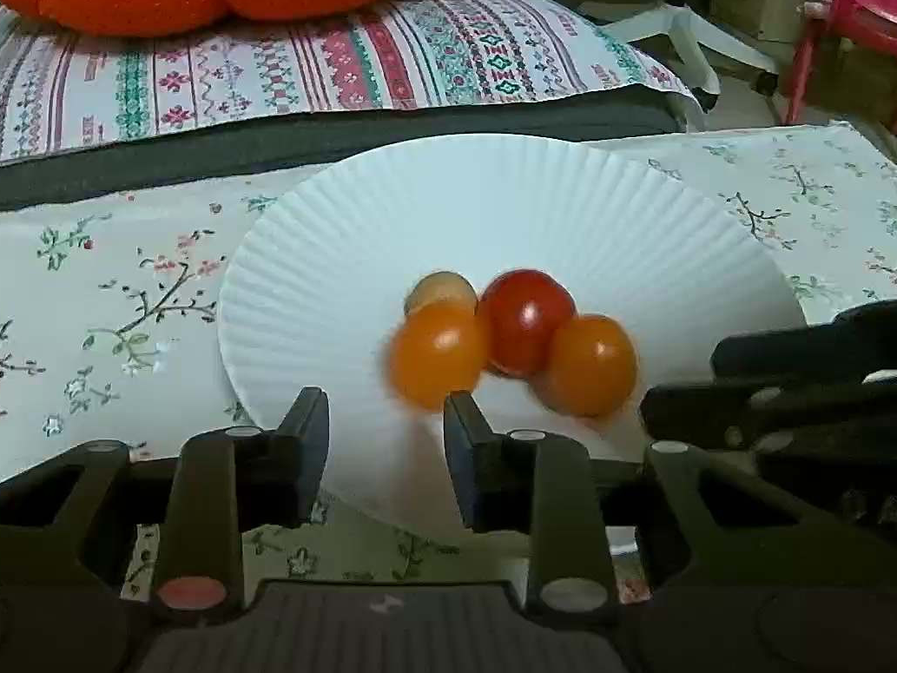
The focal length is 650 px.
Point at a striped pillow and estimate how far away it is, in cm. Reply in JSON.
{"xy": [265, 69], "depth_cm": 35.1}
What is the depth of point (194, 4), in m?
0.336
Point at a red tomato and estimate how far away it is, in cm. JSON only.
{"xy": [525, 321], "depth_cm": 22.1}
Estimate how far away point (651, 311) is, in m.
0.248
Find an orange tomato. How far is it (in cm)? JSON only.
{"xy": [436, 354], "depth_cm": 20.9}
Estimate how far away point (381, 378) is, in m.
0.224
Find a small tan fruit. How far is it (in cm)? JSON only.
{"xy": [441, 288], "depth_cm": 24.1}
